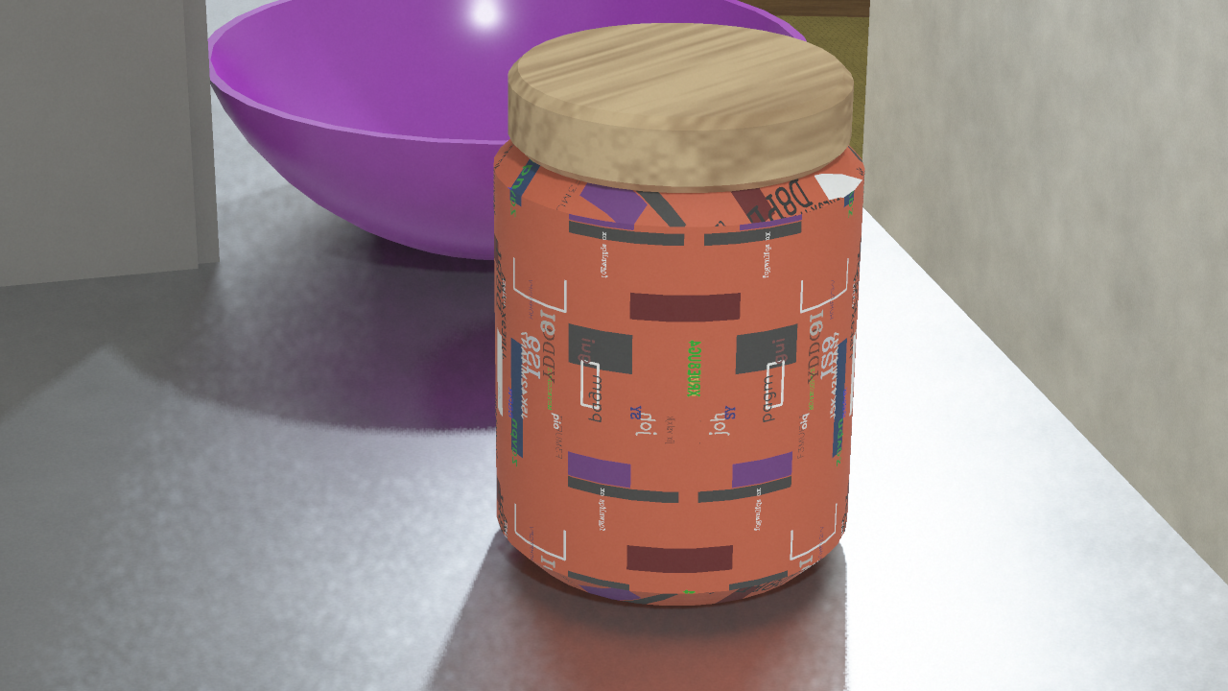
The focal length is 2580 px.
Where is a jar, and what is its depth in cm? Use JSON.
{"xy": [675, 309], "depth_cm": 48.9}
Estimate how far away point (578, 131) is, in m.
0.486
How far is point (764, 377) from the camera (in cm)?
49.9
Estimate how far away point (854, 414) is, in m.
0.609
